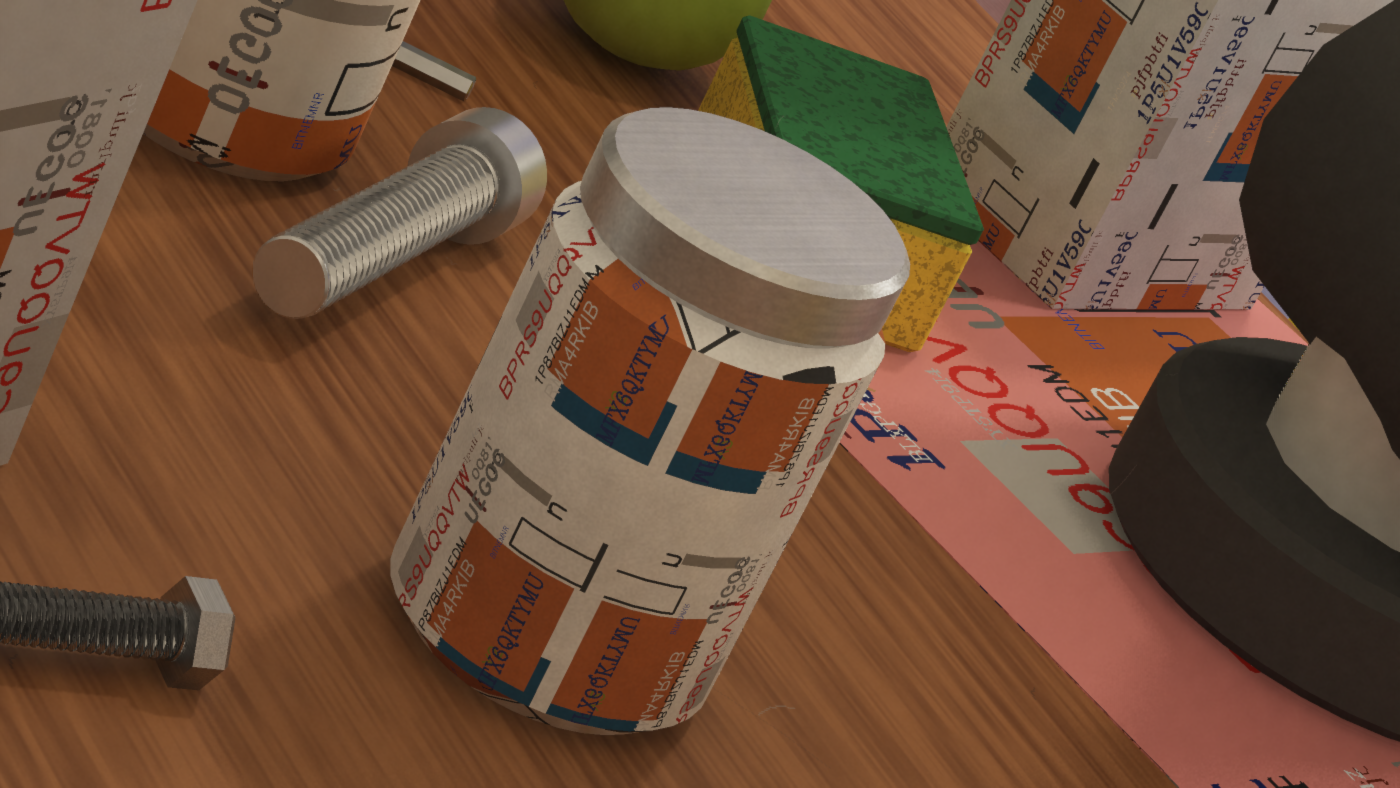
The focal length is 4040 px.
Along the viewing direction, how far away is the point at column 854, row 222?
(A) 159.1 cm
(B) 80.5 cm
B
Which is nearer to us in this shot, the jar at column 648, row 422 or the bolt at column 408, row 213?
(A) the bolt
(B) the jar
B
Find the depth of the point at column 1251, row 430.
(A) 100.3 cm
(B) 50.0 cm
A
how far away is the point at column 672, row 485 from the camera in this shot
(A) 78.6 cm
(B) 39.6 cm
A
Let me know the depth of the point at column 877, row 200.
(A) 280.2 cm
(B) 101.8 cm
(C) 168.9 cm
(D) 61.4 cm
B
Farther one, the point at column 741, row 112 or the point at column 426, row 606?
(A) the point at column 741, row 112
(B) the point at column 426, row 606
A
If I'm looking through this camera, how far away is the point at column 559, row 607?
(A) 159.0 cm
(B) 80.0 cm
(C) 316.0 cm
B
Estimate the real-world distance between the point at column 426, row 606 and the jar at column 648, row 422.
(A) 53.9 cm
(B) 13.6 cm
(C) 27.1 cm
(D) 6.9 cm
D
